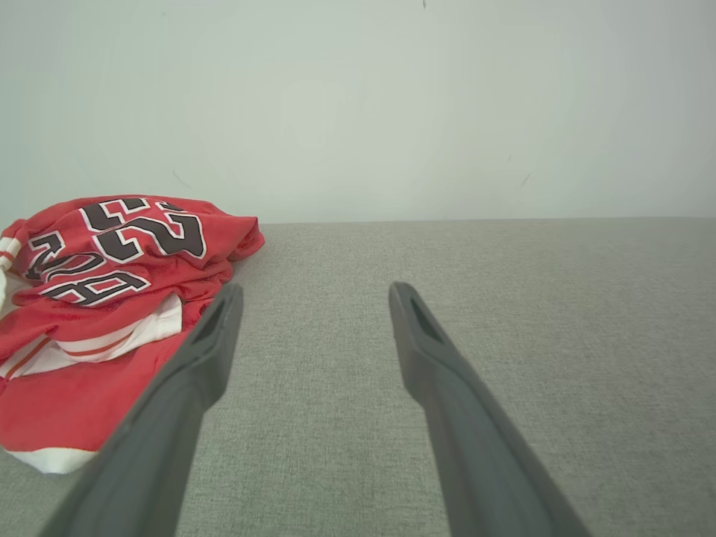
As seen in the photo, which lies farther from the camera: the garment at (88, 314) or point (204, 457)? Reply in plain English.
Comparing the garment at (88, 314) with point (204, 457), the object at greater depth is the garment at (88, 314).
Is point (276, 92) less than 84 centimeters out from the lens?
yes
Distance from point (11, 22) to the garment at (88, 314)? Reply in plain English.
In the real scene, the garment at (88, 314) and point (11, 22) are separated by 0.588 meters, point to point.
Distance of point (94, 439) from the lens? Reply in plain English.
Looking through the camera, point (94, 439) is about 0.181 meters away.
